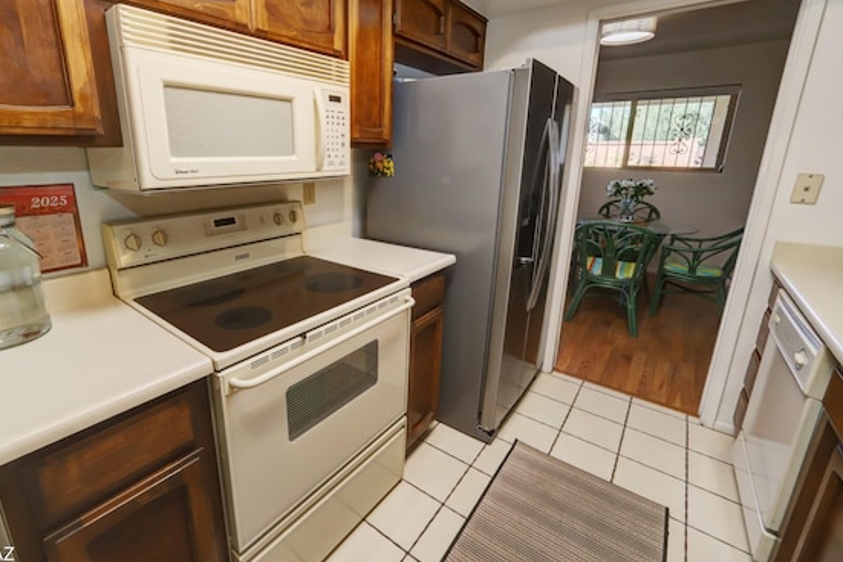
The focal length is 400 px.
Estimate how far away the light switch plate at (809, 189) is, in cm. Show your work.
Endpoints: (812, 173), (802, 204)
True size ≈ 13.2 cm
Size in the image = √((812 - 802)² + (204 - 173)²) = 33 px
Distance = focal length · true size / size in the image = 400 · 13.2 / 33 = 160.0 cm
